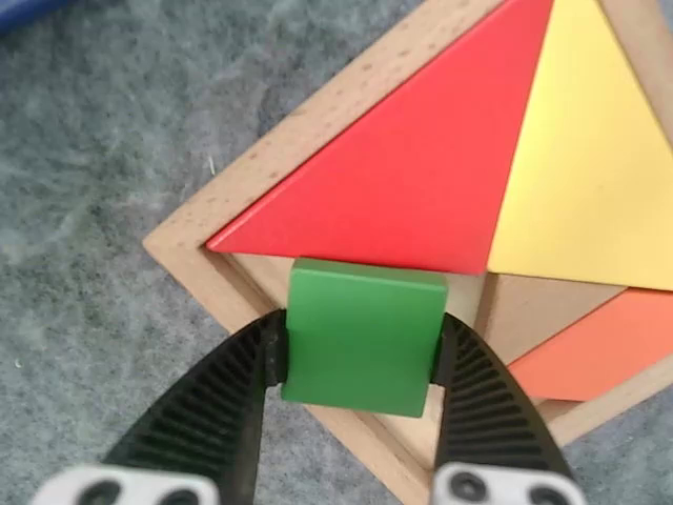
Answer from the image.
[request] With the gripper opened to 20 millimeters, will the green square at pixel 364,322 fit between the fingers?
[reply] No.
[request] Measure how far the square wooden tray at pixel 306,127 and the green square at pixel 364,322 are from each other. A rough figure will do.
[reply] Approximately 49 millimeters.
